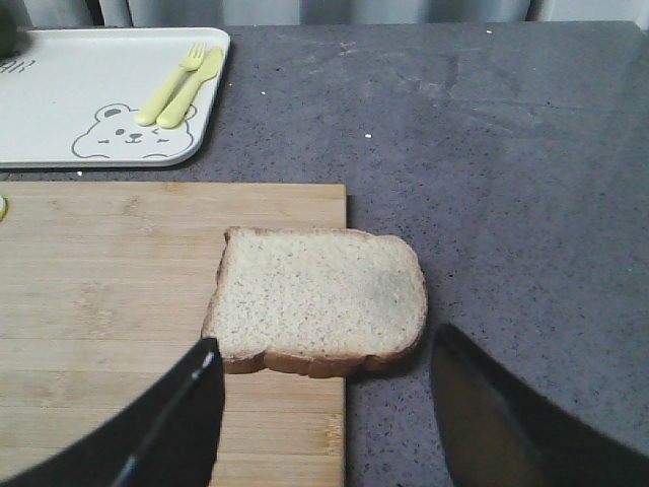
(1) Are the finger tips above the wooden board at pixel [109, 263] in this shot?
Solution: no
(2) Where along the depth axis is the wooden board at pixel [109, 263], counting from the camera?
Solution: 363 mm
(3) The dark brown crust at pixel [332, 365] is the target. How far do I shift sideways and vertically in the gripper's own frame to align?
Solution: right: 2 mm / down: 103 mm
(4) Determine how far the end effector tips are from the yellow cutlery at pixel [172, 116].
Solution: 438 mm
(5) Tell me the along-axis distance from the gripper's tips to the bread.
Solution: 182 mm
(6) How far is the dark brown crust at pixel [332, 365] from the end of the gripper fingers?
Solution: 179 mm
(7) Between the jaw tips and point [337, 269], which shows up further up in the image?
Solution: point [337, 269]
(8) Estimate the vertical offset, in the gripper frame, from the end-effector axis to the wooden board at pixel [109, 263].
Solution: down: 78 mm
